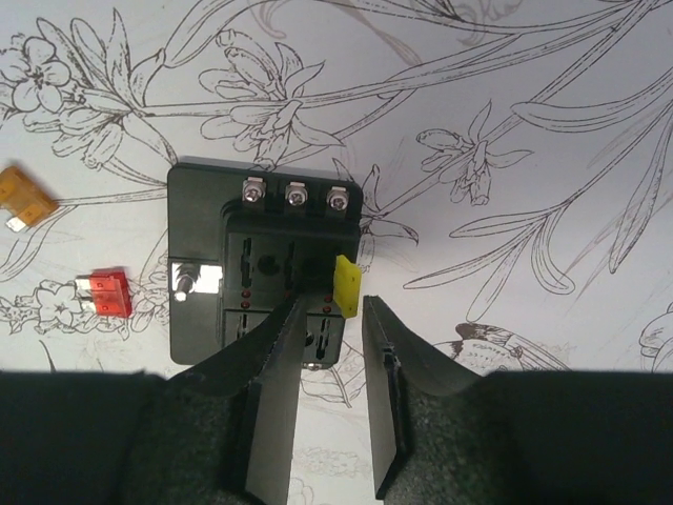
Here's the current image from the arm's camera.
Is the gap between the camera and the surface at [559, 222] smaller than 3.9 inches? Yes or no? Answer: No
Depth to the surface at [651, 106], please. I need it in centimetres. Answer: Approx. 16.0 centimetres
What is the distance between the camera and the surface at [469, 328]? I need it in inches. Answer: Approx. 7.6 inches
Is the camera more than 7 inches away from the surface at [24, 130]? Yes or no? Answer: No
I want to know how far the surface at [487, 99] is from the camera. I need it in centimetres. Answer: Approx. 15.1 centimetres
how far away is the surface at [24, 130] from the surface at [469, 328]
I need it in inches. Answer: Approx. 7.5 inches
